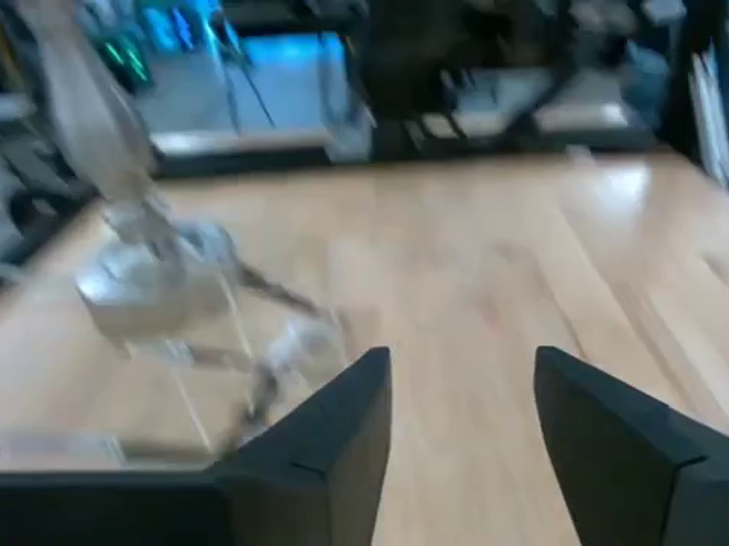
1. Quick sanity check: the spot at [445, 445] more than 200 mm out from the camera? Write 1 for yes and 0 for no.
1
2. How far away does the spot at [178, 426] sit from the point where this was shot? Use a full sentence.
The depth of the spot at [178, 426] is 322 mm.
3. Identify the one closer to the camera: the spot at [93, 116] or the spot at [544, 232]. Use a full sentence.
Of the spot at [93, 116] and the spot at [544, 232], the one in front from the camera's view is the spot at [93, 116].
